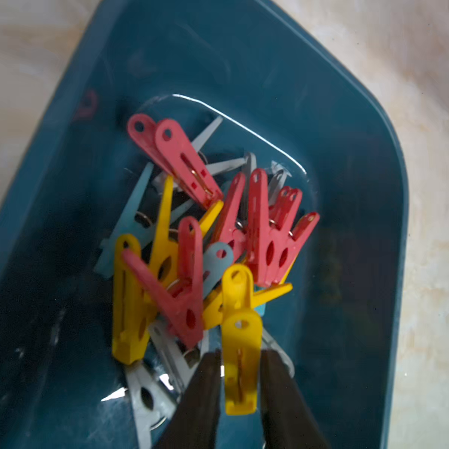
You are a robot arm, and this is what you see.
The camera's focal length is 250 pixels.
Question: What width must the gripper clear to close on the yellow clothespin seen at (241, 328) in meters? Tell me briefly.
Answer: I'd estimate 0.014 m.

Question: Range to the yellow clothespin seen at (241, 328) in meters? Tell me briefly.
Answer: 0.093 m.

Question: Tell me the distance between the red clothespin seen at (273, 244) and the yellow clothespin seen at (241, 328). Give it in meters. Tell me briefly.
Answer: Looks like 0.048 m.

